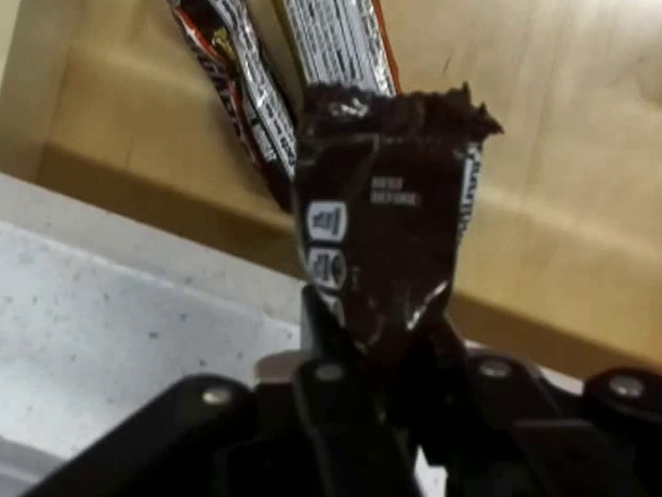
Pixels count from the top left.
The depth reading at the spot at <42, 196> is 242 millimeters.
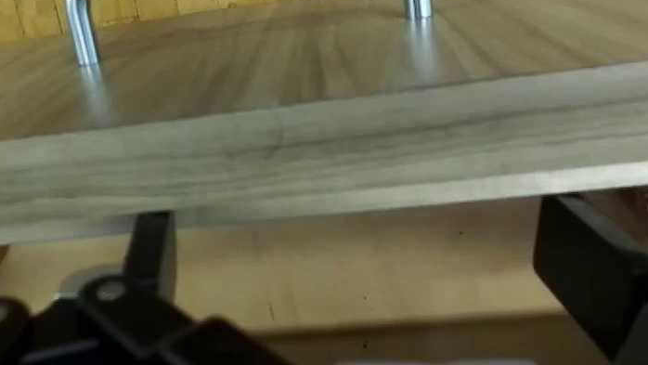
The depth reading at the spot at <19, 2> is 896 millimeters.
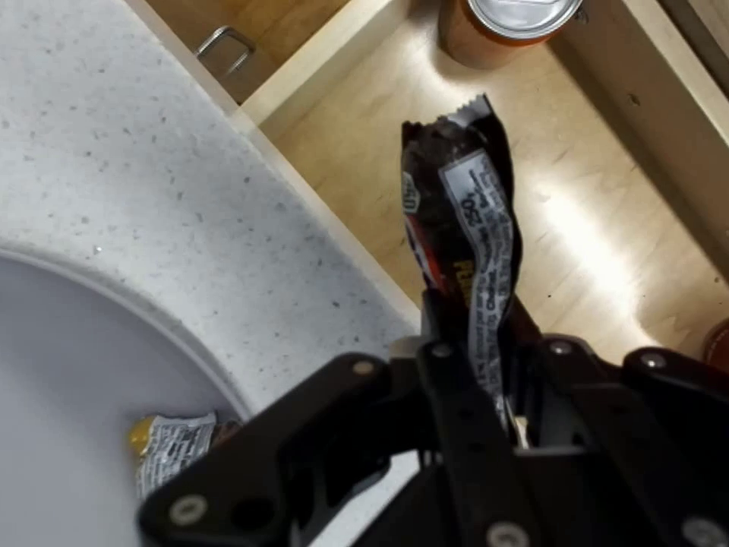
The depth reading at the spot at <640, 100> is 304 millimeters.
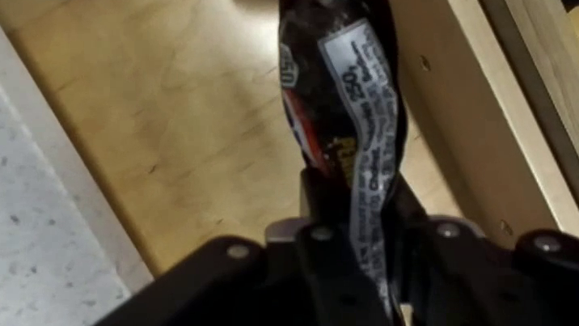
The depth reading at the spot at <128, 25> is 317 millimeters.
